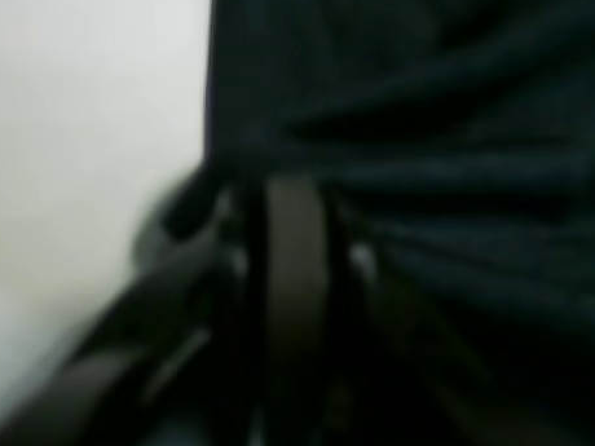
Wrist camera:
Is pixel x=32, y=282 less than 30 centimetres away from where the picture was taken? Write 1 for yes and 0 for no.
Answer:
1
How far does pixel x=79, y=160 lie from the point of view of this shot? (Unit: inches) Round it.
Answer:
Roughly 6 inches.
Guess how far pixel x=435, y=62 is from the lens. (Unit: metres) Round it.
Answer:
Roughly 0.16 metres.
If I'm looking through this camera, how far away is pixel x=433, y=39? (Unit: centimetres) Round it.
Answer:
Roughly 17 centimetres.
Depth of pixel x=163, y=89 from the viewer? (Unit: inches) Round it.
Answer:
Roughly 6 inches.
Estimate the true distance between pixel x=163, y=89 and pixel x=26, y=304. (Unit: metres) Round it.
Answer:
Roughly 0.05 metres.
